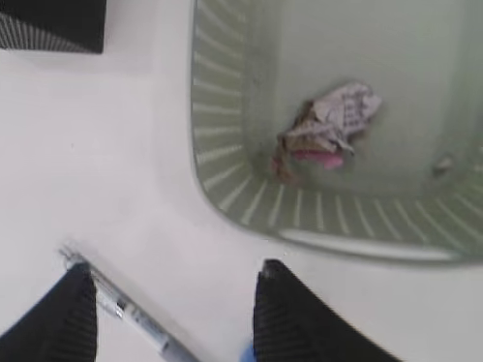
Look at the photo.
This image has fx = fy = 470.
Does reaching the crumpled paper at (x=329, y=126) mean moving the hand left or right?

Right

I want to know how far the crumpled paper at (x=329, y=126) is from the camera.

25.5 centimetres

